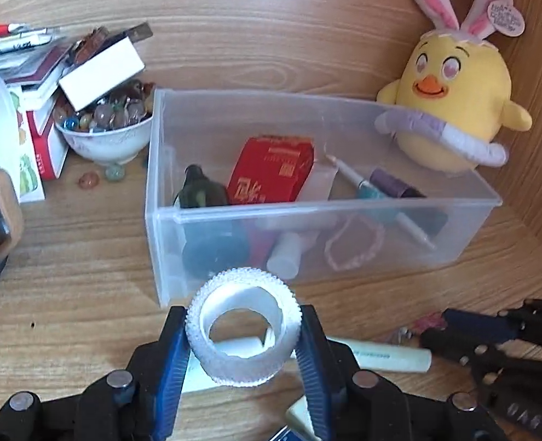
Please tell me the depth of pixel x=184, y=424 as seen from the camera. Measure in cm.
Around 14.9 cm.
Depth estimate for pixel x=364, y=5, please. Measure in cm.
It's roughly 34.3 cm from the lens.
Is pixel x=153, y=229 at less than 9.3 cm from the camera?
No.
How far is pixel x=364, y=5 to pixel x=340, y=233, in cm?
Estimated: 31.6 cm.
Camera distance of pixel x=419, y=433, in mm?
About 63 mm.
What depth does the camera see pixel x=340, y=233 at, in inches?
Around 7.9 in.
